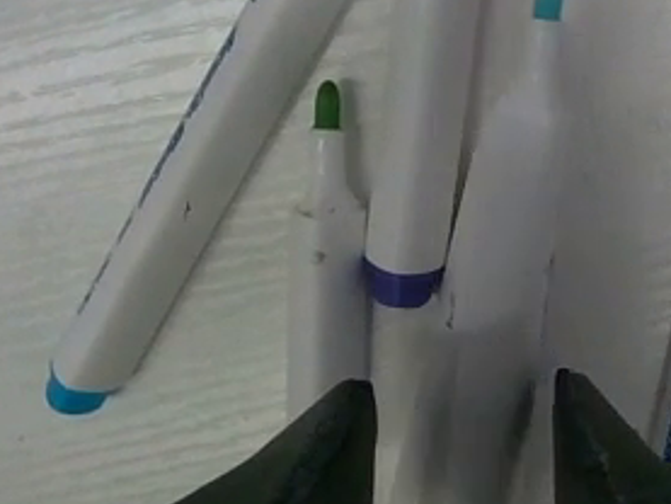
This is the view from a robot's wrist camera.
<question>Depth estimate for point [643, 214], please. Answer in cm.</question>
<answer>15.0 cm</answer>
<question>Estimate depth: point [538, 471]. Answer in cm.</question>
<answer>16.4 cm</answer>
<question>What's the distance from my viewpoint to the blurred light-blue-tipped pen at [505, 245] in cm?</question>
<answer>15.4 cm</answer>
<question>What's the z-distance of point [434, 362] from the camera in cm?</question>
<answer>16.2 cm</answer>
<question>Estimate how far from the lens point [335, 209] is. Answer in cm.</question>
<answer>15.8 cm</answer>
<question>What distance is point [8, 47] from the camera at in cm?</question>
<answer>16.7 cm</answer>
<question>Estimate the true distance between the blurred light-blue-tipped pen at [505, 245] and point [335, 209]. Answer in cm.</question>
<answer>2.8 cm</answer>
